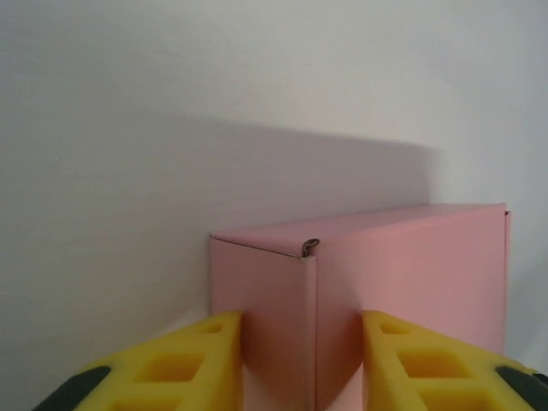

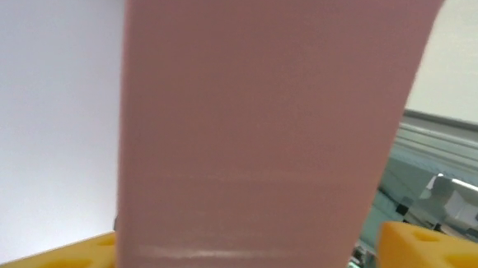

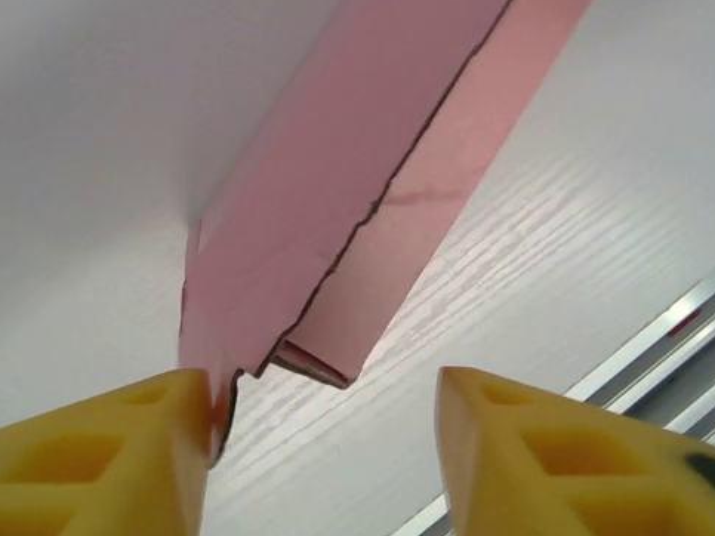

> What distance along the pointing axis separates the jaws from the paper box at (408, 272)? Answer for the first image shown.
0.7 inches
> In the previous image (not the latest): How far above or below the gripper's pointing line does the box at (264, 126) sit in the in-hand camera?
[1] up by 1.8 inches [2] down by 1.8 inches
[1] up by 1.8 inches
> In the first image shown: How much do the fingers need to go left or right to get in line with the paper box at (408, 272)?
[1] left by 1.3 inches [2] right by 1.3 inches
[2] right by 1.3 inches
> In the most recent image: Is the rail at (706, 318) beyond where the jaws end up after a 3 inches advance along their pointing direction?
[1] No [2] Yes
[2] Yes
